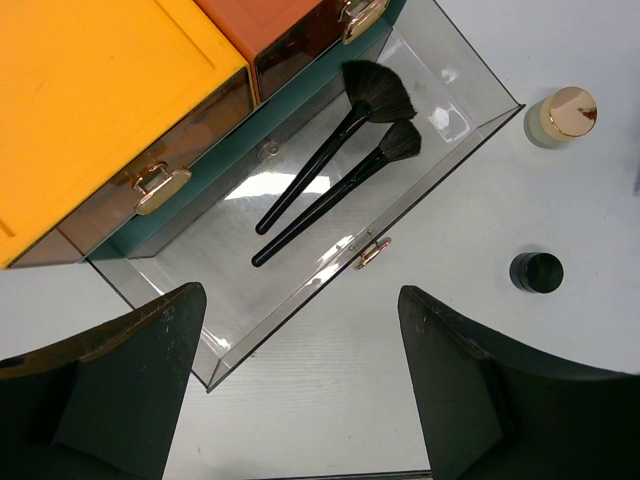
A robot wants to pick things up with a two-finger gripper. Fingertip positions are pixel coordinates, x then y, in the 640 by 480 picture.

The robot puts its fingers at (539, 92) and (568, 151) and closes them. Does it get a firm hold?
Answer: Yes

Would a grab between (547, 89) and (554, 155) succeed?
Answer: Yes

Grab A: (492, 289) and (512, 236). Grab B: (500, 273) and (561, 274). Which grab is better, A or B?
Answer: B

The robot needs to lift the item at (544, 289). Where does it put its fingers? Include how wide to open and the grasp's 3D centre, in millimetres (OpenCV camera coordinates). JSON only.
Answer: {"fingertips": [[529, 299], [532, 244]], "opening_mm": 63, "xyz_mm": [247, 30, 446]}

